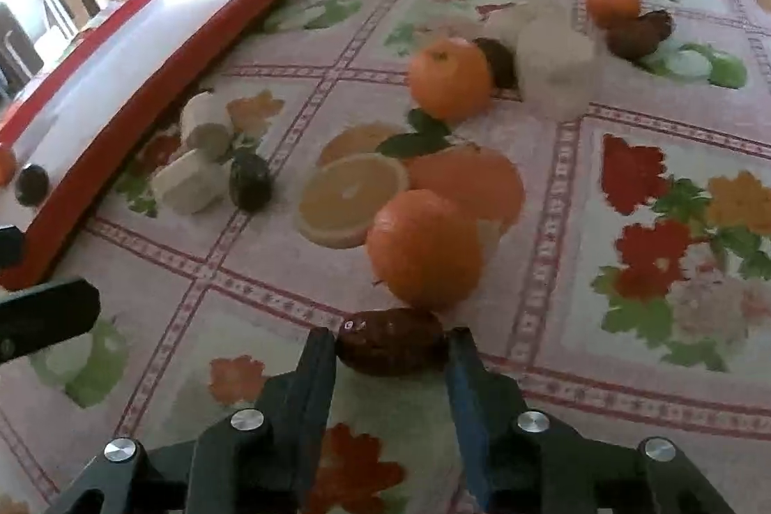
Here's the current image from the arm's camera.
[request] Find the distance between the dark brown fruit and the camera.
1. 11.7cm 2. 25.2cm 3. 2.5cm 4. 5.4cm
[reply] 1
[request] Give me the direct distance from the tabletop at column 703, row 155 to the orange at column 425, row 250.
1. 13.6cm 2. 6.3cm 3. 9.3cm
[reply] 1
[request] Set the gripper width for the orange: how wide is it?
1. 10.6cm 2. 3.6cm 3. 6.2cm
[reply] 2
